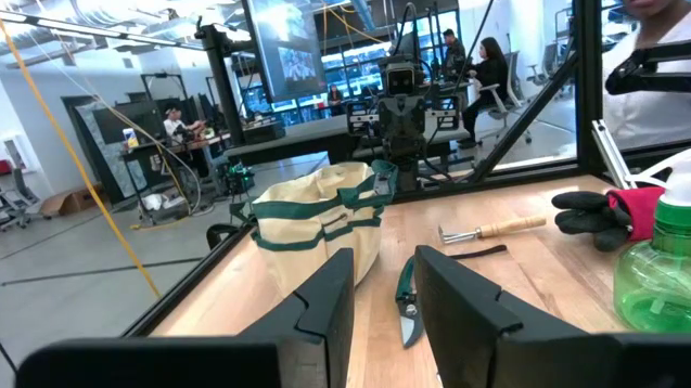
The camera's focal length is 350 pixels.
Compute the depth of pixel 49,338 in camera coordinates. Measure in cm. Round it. ~216 centimeters
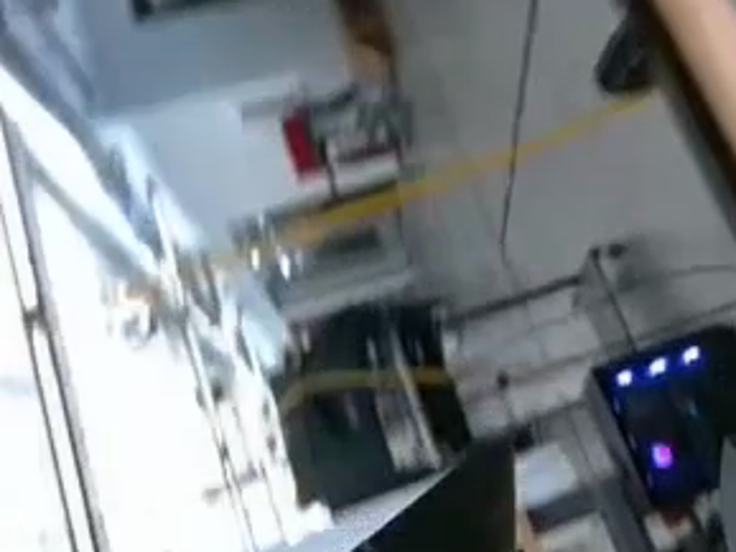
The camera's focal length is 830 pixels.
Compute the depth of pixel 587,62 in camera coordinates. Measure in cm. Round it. ~295 centimeters
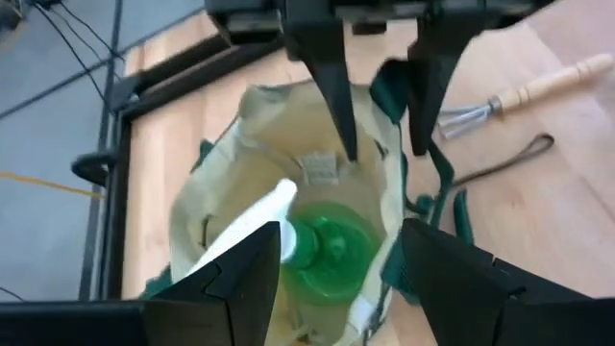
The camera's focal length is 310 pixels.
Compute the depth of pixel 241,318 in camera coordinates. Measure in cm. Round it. ~7 centimeters
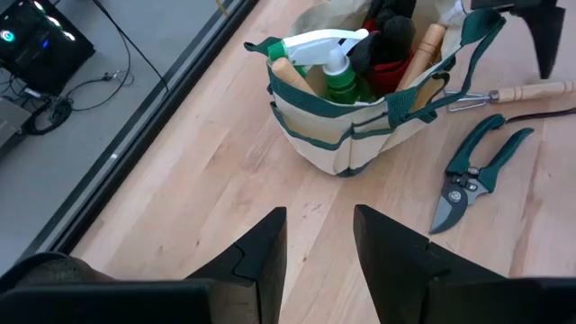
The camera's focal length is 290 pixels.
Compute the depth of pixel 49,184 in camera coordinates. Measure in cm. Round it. ~160 centimeters
